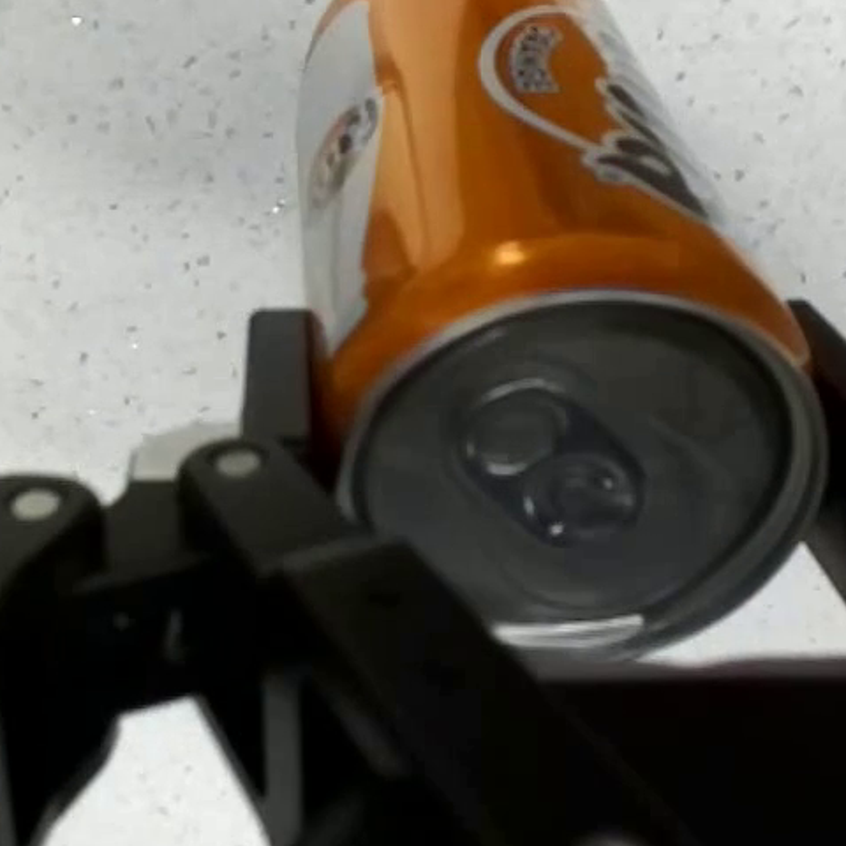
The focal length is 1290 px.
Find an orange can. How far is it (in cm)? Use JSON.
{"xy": [561, 386], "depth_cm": 13.8}
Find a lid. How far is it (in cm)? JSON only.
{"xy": [586, 452], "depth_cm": 14.1}
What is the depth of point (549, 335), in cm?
13.5
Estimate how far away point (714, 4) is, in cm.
30.0
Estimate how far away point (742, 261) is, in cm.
13.7
